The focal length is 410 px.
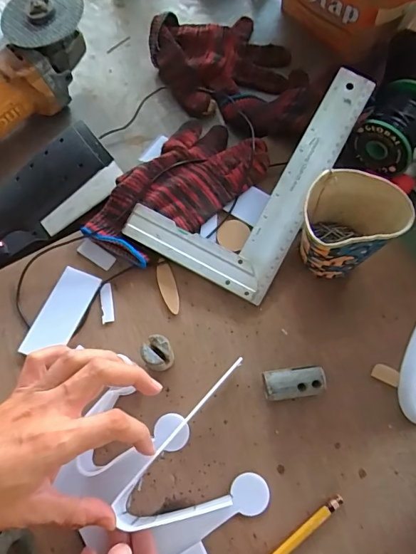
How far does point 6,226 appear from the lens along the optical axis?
15.32 inches

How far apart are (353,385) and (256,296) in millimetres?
117

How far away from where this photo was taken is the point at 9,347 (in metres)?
0.387

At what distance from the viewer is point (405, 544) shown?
0.329 m

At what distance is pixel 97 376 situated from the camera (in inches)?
11.70

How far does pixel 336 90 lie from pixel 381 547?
0.417 metres

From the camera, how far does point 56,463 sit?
0.269m

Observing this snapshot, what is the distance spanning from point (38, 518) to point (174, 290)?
21.0 centimetres

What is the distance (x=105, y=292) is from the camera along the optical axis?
39.9 cm

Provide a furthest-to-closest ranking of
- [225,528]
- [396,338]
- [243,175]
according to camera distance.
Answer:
[243,175], [396,338], [225,528]

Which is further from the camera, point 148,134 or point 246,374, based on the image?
point 148,134

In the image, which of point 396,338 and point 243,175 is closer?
point 396,338

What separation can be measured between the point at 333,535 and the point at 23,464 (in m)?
0.248

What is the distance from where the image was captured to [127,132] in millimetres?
481

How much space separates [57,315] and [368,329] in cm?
29.4

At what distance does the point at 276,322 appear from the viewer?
0.389 metres

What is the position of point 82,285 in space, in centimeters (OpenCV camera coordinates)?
(-12.3, 0.8, 40.2)

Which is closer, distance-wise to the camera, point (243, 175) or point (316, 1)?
point (243, 175)

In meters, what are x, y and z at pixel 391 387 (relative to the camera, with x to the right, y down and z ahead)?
(0.163, 0.098, 0.366)

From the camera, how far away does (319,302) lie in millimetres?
394

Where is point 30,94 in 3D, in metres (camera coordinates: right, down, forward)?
(-0.191, -0.196, 0.441)

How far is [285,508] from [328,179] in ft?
0.897

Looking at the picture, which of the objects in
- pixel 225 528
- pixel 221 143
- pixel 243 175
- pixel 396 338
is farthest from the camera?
pixel 221 143
